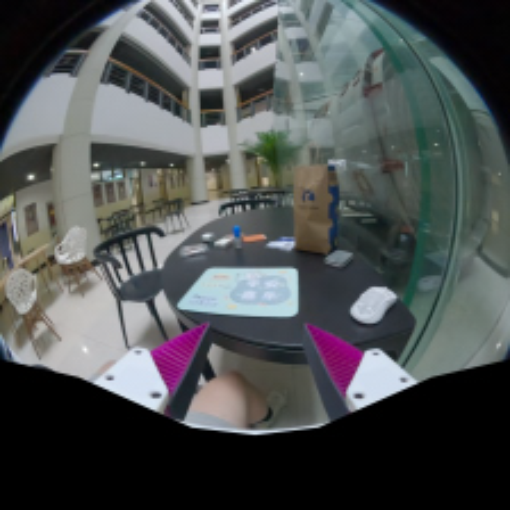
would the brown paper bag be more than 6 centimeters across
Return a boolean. true
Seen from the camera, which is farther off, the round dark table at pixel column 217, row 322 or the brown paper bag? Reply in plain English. The more distant is the brown paper bag.
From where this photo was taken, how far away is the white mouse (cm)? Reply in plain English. The camera is 31.9 centimeters from the white mouse.
